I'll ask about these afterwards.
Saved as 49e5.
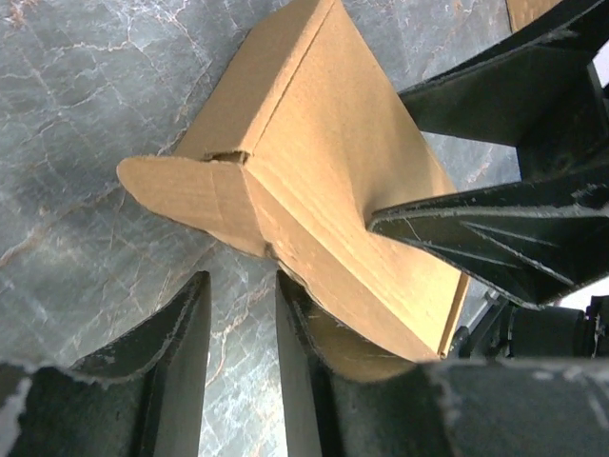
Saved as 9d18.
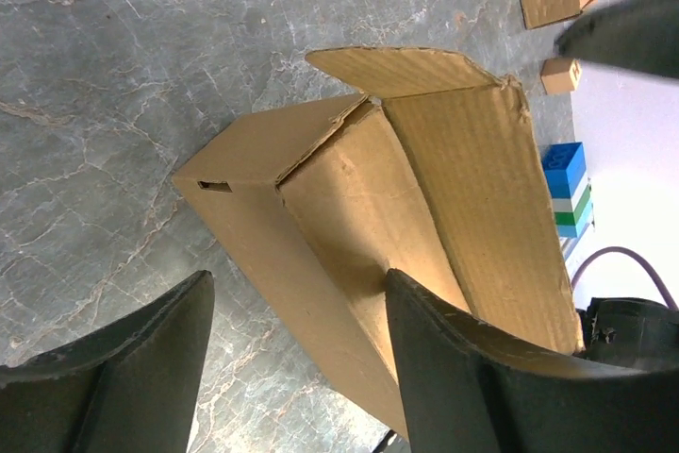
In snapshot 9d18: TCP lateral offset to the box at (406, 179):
right 39 mm
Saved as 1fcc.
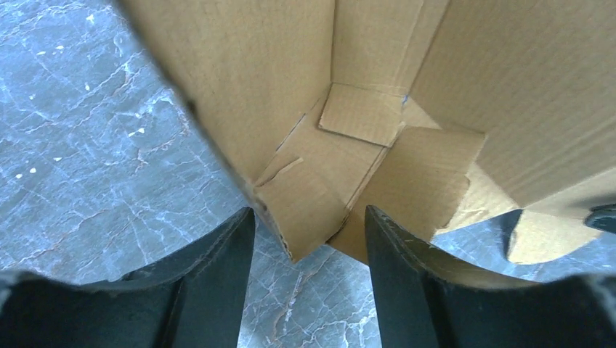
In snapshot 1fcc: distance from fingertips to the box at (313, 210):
11 mm
